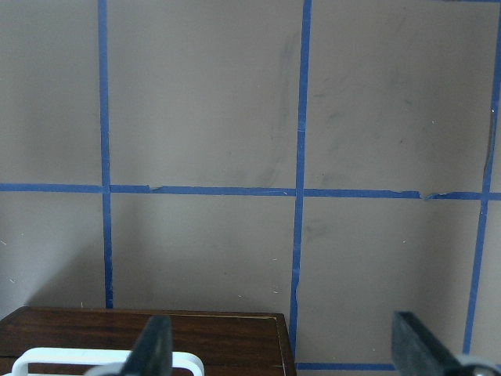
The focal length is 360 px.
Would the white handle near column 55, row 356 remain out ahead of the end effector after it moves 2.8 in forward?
Yes.
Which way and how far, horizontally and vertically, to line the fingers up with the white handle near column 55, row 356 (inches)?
7.3 in to the left, then 4.0 in down.
